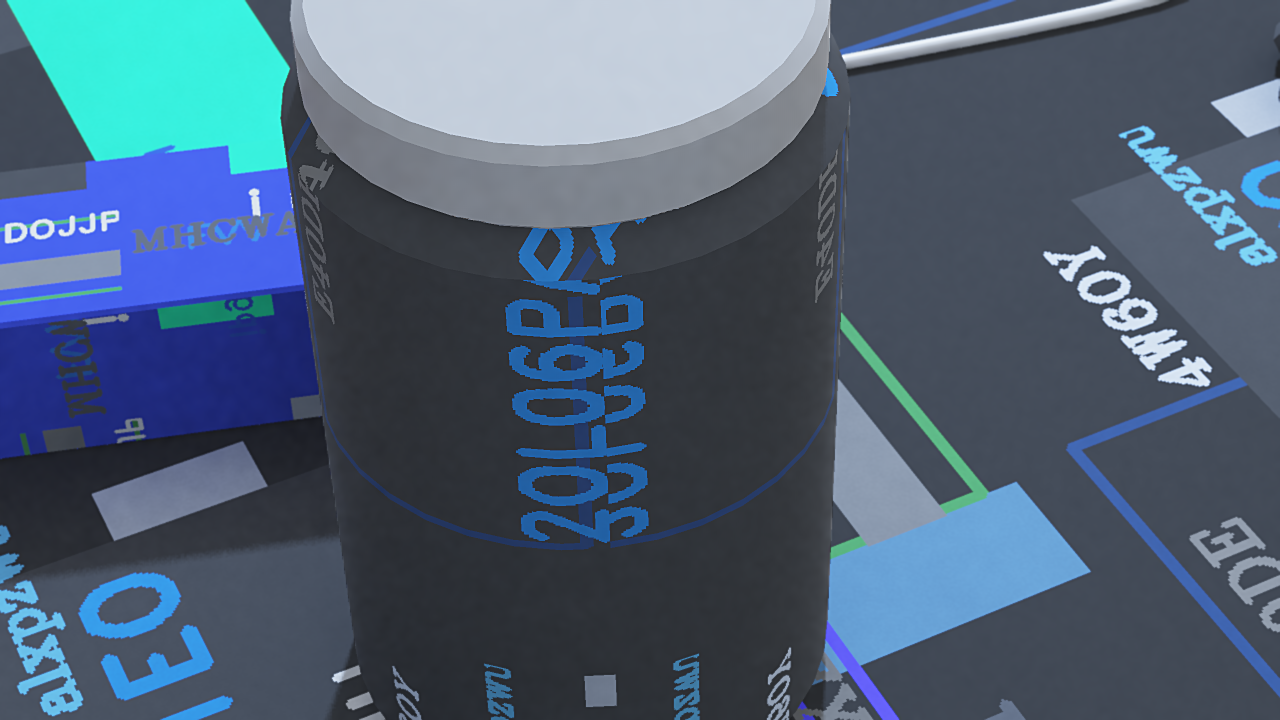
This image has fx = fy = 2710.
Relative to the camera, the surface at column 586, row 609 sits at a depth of 43 cm.
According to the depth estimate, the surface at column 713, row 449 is 41 cm from the camera.
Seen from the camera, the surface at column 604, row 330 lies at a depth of 39 cm.
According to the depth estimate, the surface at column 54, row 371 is 52 cm from the camera.
